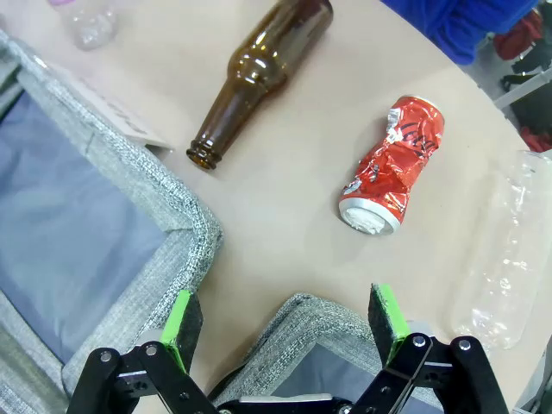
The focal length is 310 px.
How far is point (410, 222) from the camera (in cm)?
28.5
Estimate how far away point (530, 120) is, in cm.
121.1
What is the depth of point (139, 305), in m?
0.220
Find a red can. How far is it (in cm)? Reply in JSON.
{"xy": [392, 164], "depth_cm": 24.8}
